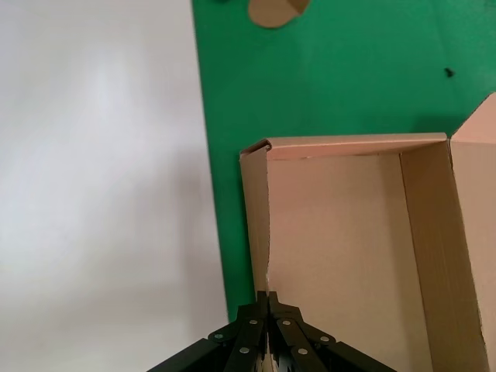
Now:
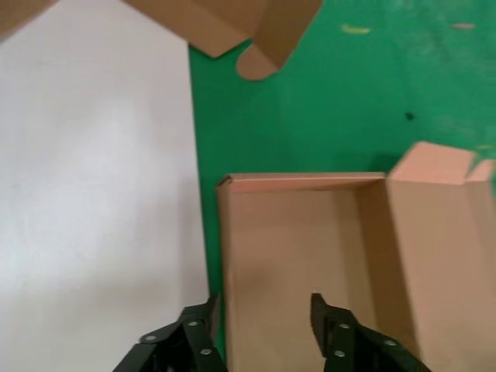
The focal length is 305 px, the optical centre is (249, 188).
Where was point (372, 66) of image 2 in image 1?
[406, 13]
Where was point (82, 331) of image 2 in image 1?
[73, 336]
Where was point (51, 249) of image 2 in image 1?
[28, 237]
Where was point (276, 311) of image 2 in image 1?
[306, 302]
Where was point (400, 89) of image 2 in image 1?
[437, 41]
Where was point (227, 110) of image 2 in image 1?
[240, 63]
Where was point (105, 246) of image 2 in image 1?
[97, 231]
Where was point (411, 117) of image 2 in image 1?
[451, 74]
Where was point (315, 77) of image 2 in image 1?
[342, 25]
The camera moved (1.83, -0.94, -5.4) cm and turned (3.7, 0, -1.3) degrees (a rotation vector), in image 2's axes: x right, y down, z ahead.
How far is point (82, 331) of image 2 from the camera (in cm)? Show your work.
Match in image 1: (73, 336)
Lens distortion: small
Corrected for the turn = (73, 336) rotated by (-3.7, 0, 1.3) degrees = (63, 357)
Disparity in y = 357 − 331 = 26 px
Pixels from centre = 357 − 188 = 169 px
Depth = (focal length × move down − pixels from centre × move ahead) / disparity = (305 × (-0.94) − 169 × (-5.4)) / 26 = (-286.7 − (-912.6)) / 26 = 625.9 / 26 = 24.1 cm
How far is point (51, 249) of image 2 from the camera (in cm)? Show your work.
Match in image 1: (28, 237)
Lens distortion: small
Corrected for the turn = (28, 237) rotated by (-3.7, 0, 1.3) degrees = (24, 252)
Disparity in x = 24 − 51 = -27 px
Pixels from centre = 24 − 249 = -225 px
Depth = (focal length × move right − pixels from centre × move ahead) / disparity = (305 × 1.83 − (-225) × (-5.4)) / (-27) = (558.15 − 1215) / (-27) = -656.85 / (-27) = 24.3 cm
